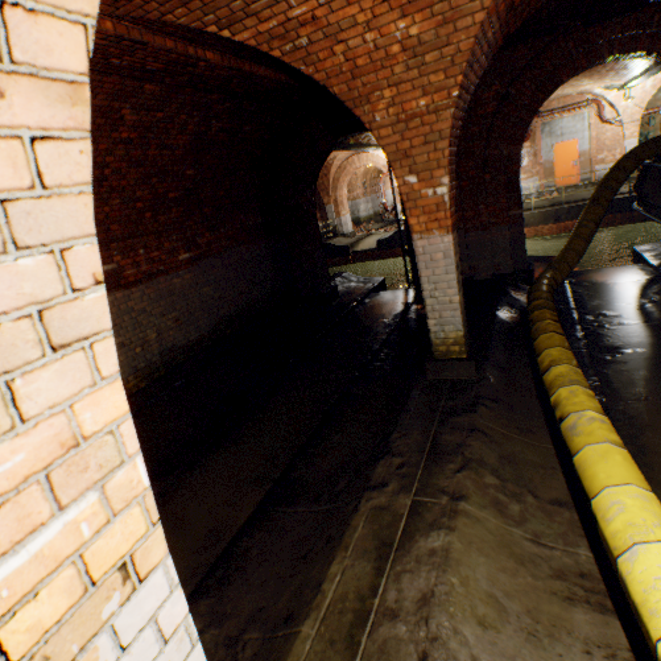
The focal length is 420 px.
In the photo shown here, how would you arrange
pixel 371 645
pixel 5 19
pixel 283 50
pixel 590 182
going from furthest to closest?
pixel 590 182 > pixel 283 50 > pixel 371 645 > pixel 5 19

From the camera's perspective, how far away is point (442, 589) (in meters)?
2.75

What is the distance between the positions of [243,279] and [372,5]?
6537 millimetres

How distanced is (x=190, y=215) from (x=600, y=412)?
7139 millimetres

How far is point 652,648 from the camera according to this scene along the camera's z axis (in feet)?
7.18

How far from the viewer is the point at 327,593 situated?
289 cm

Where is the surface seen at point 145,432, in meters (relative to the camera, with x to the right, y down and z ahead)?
(-2.75, 1.50, 6.27)

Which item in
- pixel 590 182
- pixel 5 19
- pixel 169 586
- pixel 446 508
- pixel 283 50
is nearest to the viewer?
pixel 5 19

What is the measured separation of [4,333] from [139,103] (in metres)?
6.04

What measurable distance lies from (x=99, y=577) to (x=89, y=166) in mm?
805

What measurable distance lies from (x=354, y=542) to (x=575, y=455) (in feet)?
6.22

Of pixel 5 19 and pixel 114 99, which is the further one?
pixel 114 99

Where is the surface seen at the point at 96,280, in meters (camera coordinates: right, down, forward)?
(-0.46, -0.10, 0.83)

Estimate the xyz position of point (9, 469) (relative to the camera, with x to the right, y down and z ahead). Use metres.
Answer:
(-0.53, 0.23, 0.70)

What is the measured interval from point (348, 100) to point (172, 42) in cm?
190

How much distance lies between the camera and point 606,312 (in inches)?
299

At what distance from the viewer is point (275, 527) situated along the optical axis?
406 centimetres

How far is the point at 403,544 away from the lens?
3.15m

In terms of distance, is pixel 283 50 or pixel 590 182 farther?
pixel 590 182

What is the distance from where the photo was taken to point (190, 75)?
5.11 meters

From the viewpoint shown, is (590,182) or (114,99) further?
(590,182)

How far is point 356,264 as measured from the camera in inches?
970

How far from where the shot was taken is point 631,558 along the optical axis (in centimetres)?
248
